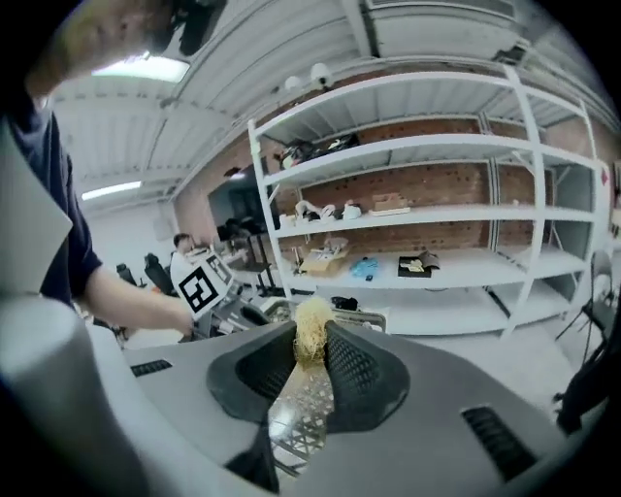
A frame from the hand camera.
Please estimate how far the surface at column 396, row 150 lies from the surface at column 425, row 309.
[a] 0.74 m [b] 1.27 m
b
Please estimate how far the surface at column 407, row 289 lies from the surface at column 245, row 220.
[a] 1.89 m [b] 1.18 m
a
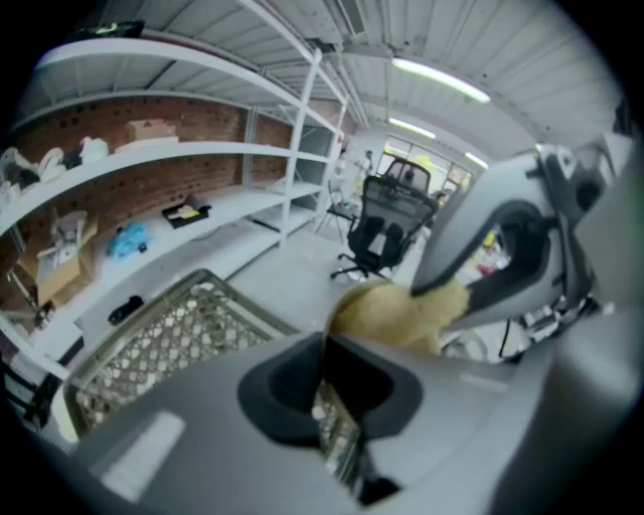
Please estimate how far the surface at column 377, row 207 lies from the surface at column 442, row 247.
[a] 1.79 m [b] 1.05 m
b
Please estimate how far the surface at column 358, row 190 lies from the surface at column 274, row 191.
[a] 2.65 m [b] 3.84 m
b
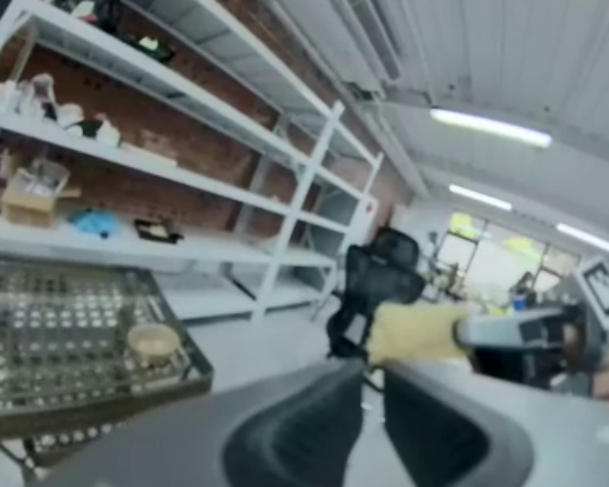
Please estimate how far the surface at column 452, row 145 lies from the surface at column 572, row 132.
[a] 1.08 m [b] 0.59 m [c] 1.95 m
c
Please estimate how far the surface at column 377, row 252 lies from the surface at column 265, row 189.
[a] 1.61 m [b] 0.86 m
a
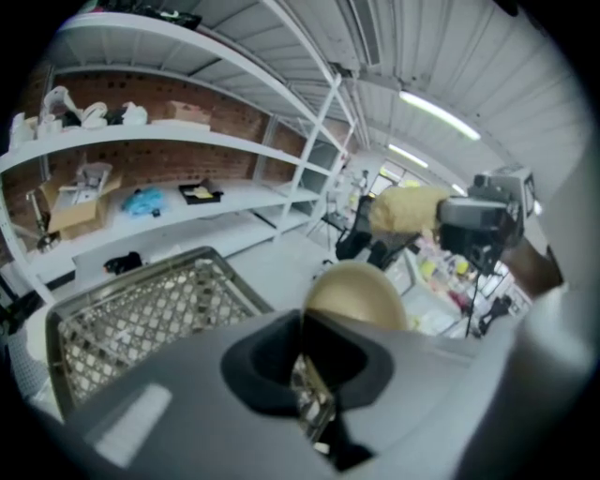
Please estimate how far the surface at column 261, row 160 lies from the surface at column 367, row 168.
[a] 2.55 m [b] 1.35 m [c] 9.10 m [d] 4.82 m
d
Please estimate how far the surface at column 271, row 277 lies from the surface at column 286, row 253.
[a] 0.13 m [b] 0.30 m [c] 0.45 m [d] 0.20 m
c
